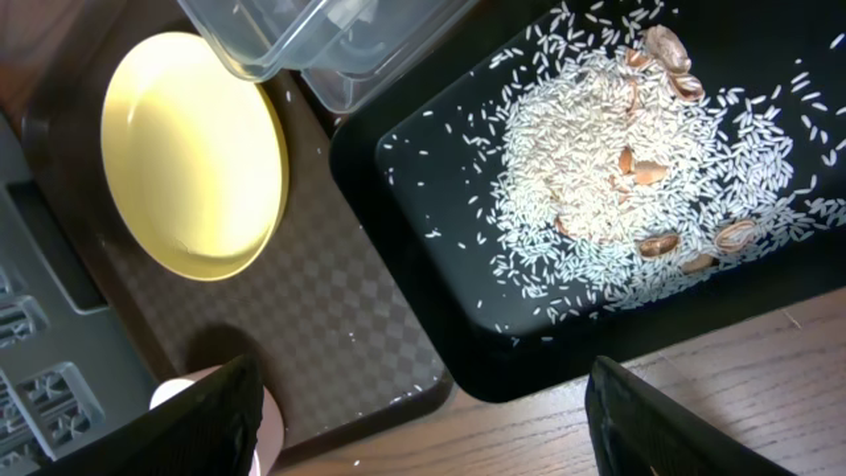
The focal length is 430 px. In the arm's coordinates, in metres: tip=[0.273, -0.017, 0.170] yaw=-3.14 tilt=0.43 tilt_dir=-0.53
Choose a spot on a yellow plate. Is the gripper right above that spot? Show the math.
Yellow plate: pixel (192, 139)
Where the gripper would land: (529, 235)
Offset right in the picture ≈ -0.265 m
Offset up in the picture ≈ 0.055 m
Picture right, in the arm's axes = (cos(yaw), sin(yaw)) = (cos(-3.14), sin(-3.14)) = (-1.000, -0.002)
Picture up, in the arm's axes = (-sin(yaw), cos(yaw)) = (0.002, -1.000)
Move = offset right * picture right + offset up * picture up = -0.265 * (-1.000, -0.002) + 0.055 * (0.002, -1.000) = (0.265, -0.054) m
Target = tip + move = (0.273, -0.017) + (0.265, -0.054) = (0.538, -0.071) m
Length of the move = sqrt(0.265^2 + (-0.054)^2) = 0.270 m
Lined up (within 0.02 m)? 0.270 >= 0.02, so no
